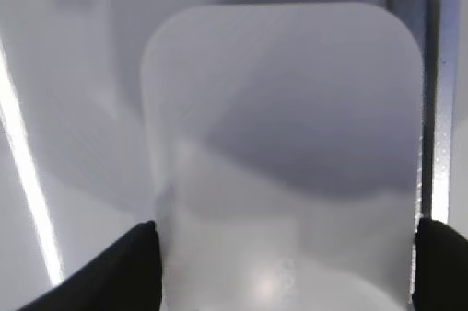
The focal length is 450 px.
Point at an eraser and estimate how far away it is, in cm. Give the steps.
Pixel: (283, 190)
Edges: (156, 197), (415, 197)
Span in the image = 415 - 156 = 259 px
True span ≈ 6.2 cm
Distance from the camera = focal length · true span / span in the image = 450 · 6.2 / 259 = 10.8 cm
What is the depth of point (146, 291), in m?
0.104
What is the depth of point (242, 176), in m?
0.105
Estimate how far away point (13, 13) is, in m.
0.130
